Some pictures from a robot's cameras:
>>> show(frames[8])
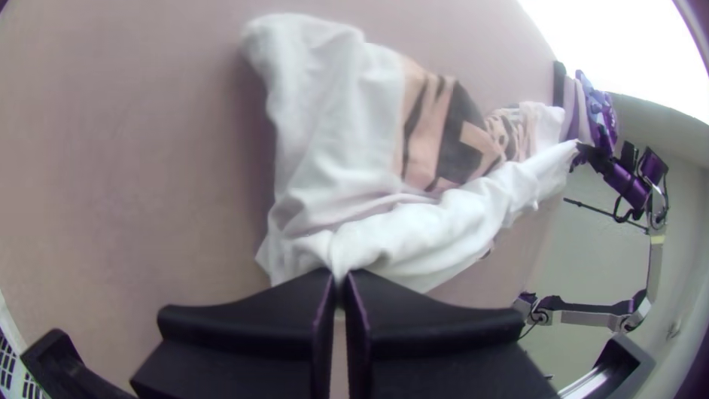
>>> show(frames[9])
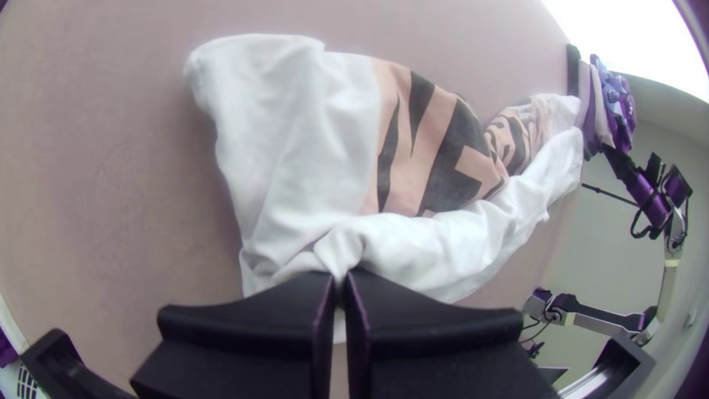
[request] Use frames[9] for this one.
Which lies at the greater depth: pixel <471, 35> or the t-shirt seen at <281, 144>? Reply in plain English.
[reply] Of pixel <471, 35> and the t-shirt seen at <281, 144>, the more distant from the viewpoint is pixel <471, 35>.
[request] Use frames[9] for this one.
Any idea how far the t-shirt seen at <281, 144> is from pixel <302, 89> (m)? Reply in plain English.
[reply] The t-shirt seen at <281, 144> and pixel <302, 89> are 0.026 m apart.
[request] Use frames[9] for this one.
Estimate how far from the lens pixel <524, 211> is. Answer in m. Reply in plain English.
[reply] From the lens, pixel <524, 211> is about 0.158 m away.
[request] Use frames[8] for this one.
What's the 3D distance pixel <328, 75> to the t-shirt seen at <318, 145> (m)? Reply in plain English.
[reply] The vector from pixel <328, 75> to the t-shirt seen at <318, 145> has a length of 0.041 m.
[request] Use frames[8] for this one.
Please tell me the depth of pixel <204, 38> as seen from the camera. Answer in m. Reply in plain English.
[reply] The range from the camera to pixel <204, 38> is 0.110 m.
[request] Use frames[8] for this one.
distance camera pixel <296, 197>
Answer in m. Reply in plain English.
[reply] The depth of pixel <296, 197> is 0.111 m.
